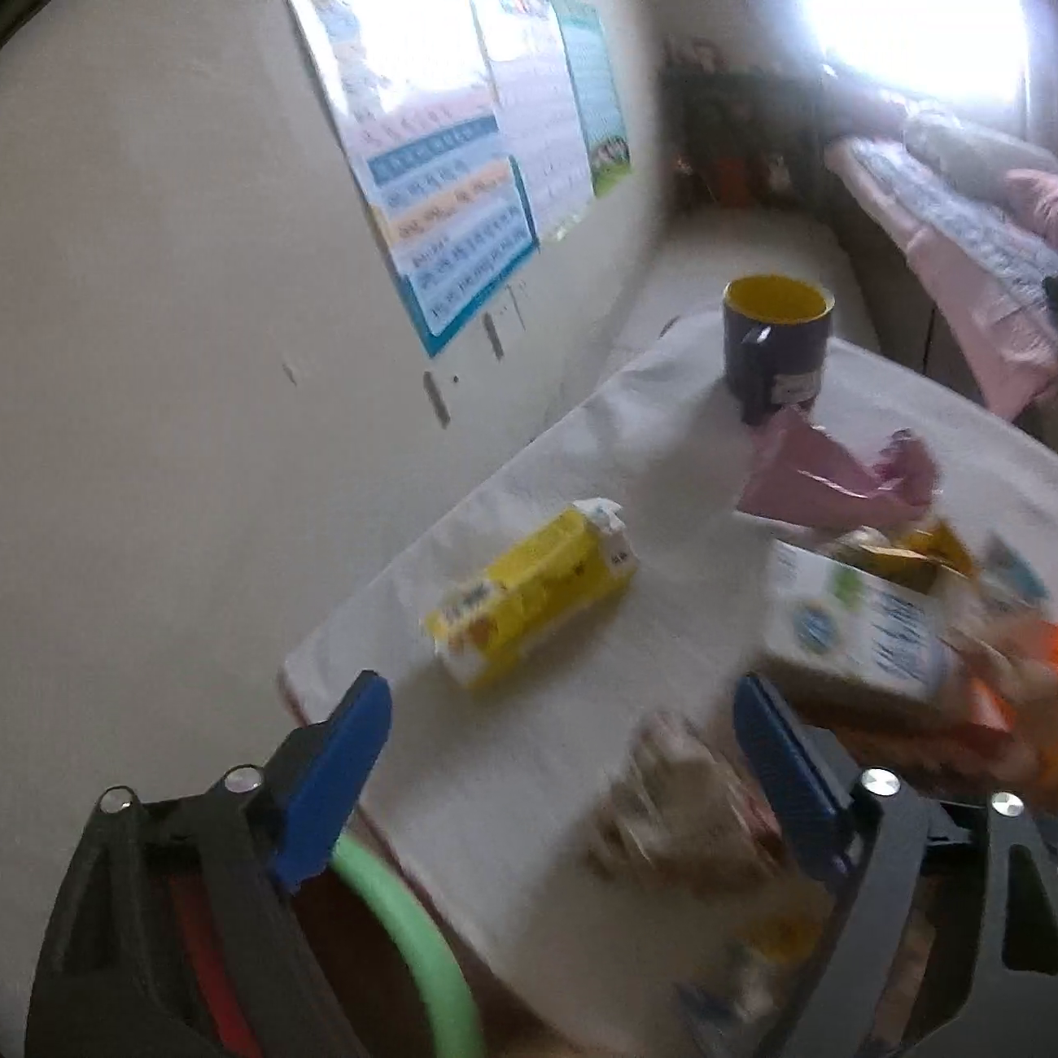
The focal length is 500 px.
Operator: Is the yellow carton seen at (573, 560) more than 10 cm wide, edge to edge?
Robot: No
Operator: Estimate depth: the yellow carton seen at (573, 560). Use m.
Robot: 0.26 m
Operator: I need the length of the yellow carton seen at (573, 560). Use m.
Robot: 0.12 m
